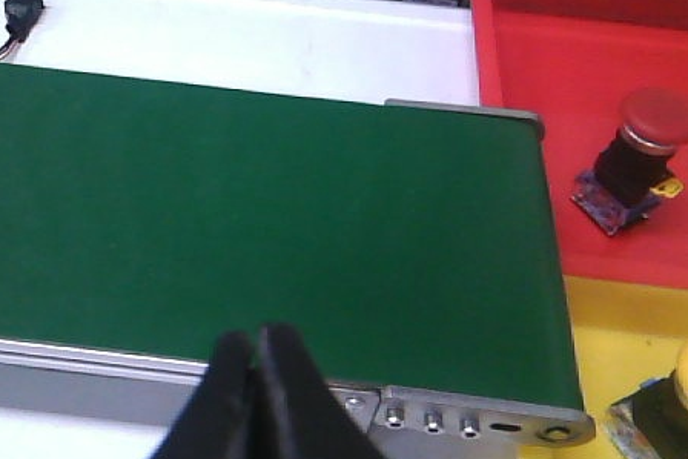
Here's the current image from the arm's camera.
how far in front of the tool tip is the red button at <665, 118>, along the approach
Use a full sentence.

Moving straight along its axis, the tool tip reaches the level of the red button at <665, 118> after 0.257 metres.

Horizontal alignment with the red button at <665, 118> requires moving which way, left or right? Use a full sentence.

Relative to the end effector, the red button at <665, 118> falls on the right.

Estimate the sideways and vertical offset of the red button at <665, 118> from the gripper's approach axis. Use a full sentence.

It's 0.195 metres right and 0.029 metres down in the gripper's frame.

